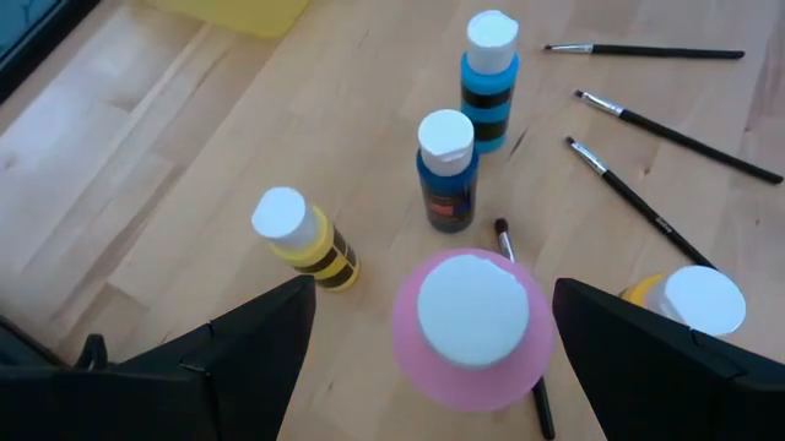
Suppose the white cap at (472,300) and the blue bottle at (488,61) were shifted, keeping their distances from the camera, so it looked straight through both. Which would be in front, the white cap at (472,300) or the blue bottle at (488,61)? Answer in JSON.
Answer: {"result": "the white cap"}
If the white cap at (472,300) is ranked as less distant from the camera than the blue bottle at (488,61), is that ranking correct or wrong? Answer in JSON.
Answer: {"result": "correct"}
